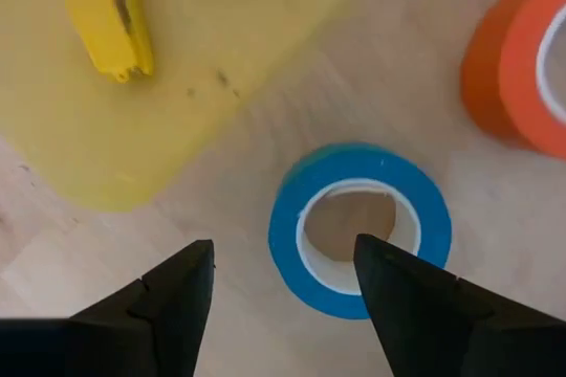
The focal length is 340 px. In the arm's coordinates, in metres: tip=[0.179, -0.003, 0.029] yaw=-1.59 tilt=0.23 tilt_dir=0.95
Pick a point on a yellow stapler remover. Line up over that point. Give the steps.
Yellow stapler remover: at (113, 38)
Going straight down, the gripper lands at: (286, 235)
Gap right in the picture ≈ -0.060 m
Gap up in the picture ≈ 0.068 m
Picture right, in the arm's axes = (cos(yaw), sin(yaw)) = (cos(-1.59), sin(-1.59)) = (-0.019, -1.000)
Picture up, in the arm's axes = (-sin(yaw), cos(yaw)) = (1.000, -0.019)
Move = gap right · picture right + gap up · picture up = -0.060 · (-0.019, -1.000) + 0.068 · (1.000, -0.019) = (0.069, 0.059) m
Target = tip + move = (0.179, -0.003) + (0.069, 0.059) = (0.248, 0.056) m
Distance to move = √(0.069² + 0.059²) = 0.091 m
Lined up before moving (within 0.02 m)? 0.091 ≥ 0.02, so no
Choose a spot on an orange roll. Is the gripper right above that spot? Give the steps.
Orange roll: at (528, 72)
Going straight down, the gripper lands at: (286, 235)
Gap right in the picture ≈ 0.068 m
Gap up in the picture ≈ 0.053 m
Picture right, in the arm's axes = (cos(yaw), sin(yaw)) = (cos(-1.59), sin(-1.59)) = (-0.019, -1.000)
Picture up, in the arm's axes = (-sin(yaw), cos(yaw)) = (1.000, -0.019)
Move = gap right · picture right + gap up · picture up = 0.068 · (-0.019, -1.000) + 0.053 · (1.000, -0.019) = (0.052, -0.069) m
Target = tip + move = (0.179, -0.003) + (0.052, -0.069) = (0.231, -0.072) m
Distance to move = √(0.052² + (-0.069)²) = 0.086 m
Lined up (within 0.02 m)? 0.086 ≥ 0.02, so no
